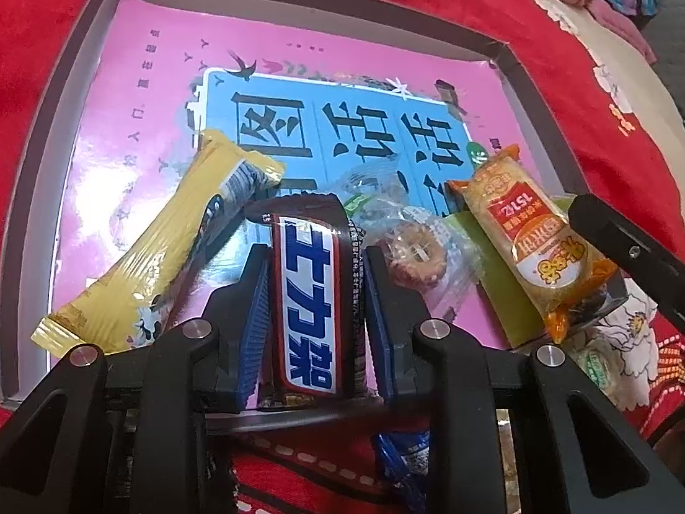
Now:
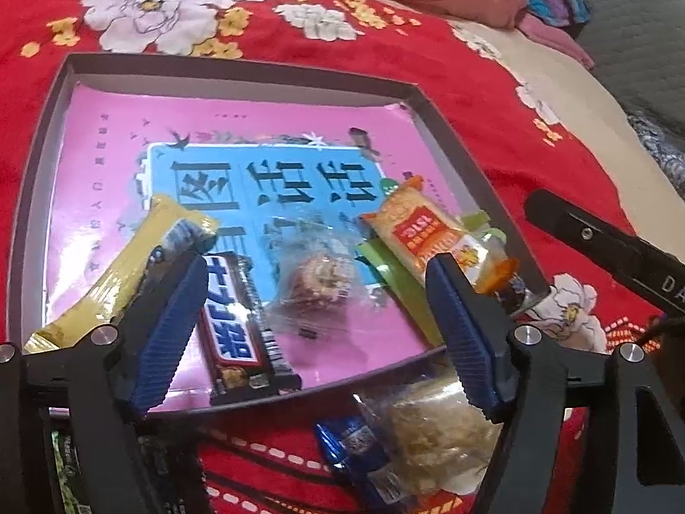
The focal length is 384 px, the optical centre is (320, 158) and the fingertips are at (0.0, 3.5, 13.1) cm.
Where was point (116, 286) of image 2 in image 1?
[162, 251]
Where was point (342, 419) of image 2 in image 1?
[410, 432]
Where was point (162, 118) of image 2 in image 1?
[223, 41]
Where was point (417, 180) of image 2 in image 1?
[514, 150]
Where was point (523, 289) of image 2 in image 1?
[605, 292]
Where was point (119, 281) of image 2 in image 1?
[165, 243]
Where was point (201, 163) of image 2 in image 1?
[268, 97]
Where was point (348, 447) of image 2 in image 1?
[412, 464]
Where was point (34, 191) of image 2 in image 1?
[56, 115]
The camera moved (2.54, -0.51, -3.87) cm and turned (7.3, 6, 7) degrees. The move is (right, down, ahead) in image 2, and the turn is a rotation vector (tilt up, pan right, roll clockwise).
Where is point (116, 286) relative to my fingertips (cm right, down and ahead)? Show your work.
Same point in image 1: (162, 251)
Lens distortion: too large to triangulate
Estimated depth ≈ 12.8 cm
Right of the camera ≈ -7.9 cm
Down from the camera ≈ 5.0 cm
Offset = (right, down, depth) - fingertips = (-7.9, 5.0, 12.8) - (0.0, 3.5, 13.1) = (-7.9, 1.5, -0.3) cm
Would the fingertips close on that exact spot? no
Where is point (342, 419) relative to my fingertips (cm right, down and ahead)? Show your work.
Same point in image 1: (410, 432)
Lens distortion: too large to triangulate
Estimated depth ≈ 14.1 cm
Right of the camera ≈ 1.0 cm
Down from the camera ≈ 11.6 cm
Offset = (right, down, depth) - fingertips = (1.0, 11.6, 14.1) - (0.0, 3.5, 13.1) = (1.0, 8.1, 1.0) cm
Would the fingertips close on that exact spot? no
